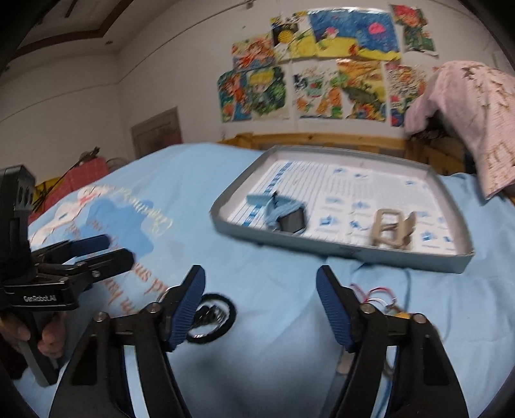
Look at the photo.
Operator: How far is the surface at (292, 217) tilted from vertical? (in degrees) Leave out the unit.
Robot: 1
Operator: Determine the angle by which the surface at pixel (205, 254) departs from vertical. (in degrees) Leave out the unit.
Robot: 90
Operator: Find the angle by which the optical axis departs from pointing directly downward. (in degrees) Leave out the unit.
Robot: 65
